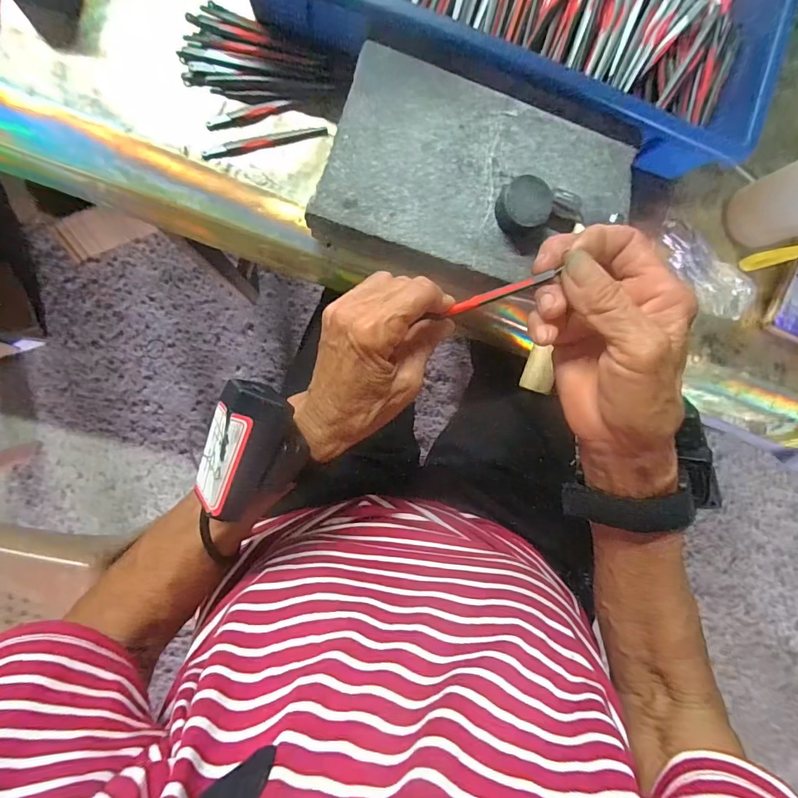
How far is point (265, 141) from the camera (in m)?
0.352
